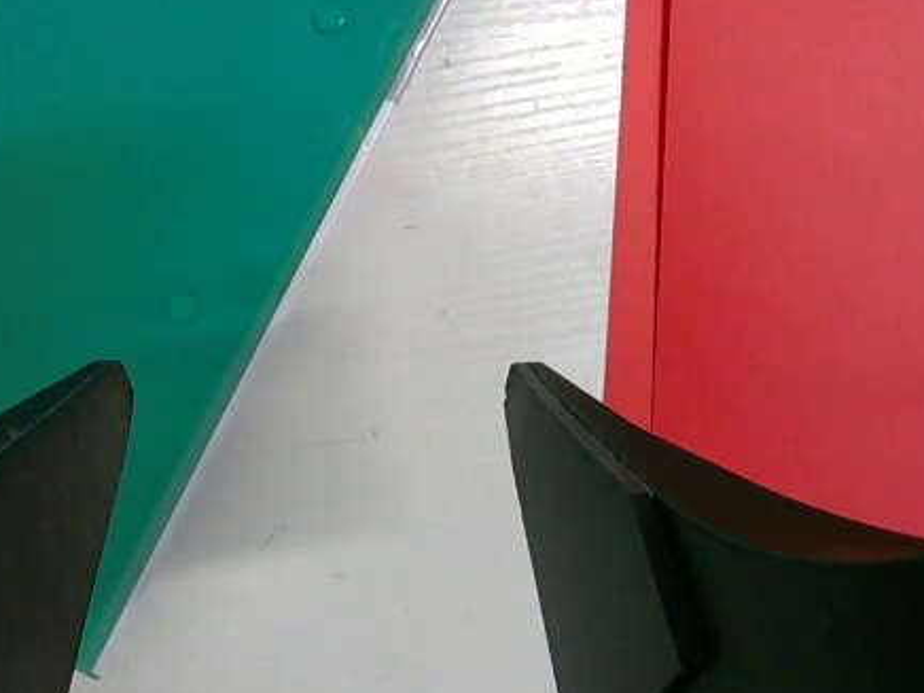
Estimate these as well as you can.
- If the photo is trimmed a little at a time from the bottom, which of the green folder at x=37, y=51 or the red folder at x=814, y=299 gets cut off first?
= the red folder
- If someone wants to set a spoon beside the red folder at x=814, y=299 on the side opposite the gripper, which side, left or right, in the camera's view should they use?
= right
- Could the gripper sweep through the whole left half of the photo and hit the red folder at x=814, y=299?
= no
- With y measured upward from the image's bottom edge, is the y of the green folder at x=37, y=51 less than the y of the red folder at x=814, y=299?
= no
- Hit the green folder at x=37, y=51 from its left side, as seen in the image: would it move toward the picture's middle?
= yes
